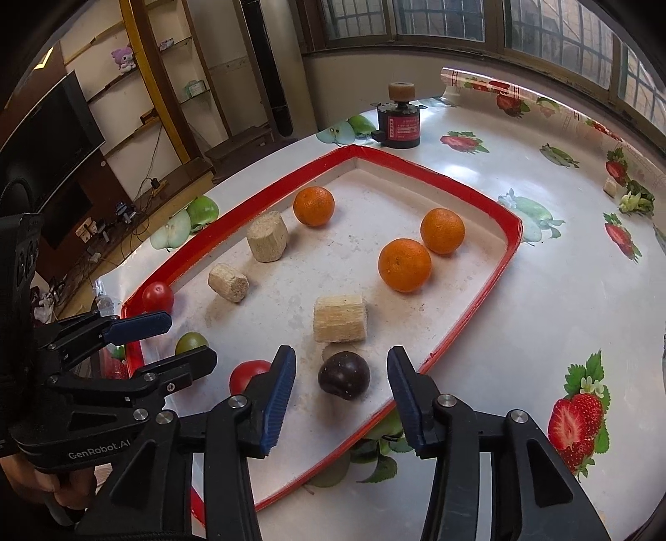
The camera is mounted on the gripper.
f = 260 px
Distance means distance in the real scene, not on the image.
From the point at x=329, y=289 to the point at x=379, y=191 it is 0.122 meters.
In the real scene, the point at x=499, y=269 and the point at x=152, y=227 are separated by 1.739 meters, point to point.
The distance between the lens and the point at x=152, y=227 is 1.262 meters.
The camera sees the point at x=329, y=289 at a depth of 0.183 meters.
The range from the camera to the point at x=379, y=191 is 0.242 meters.
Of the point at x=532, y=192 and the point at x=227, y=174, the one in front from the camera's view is the point at x=532, y=192.
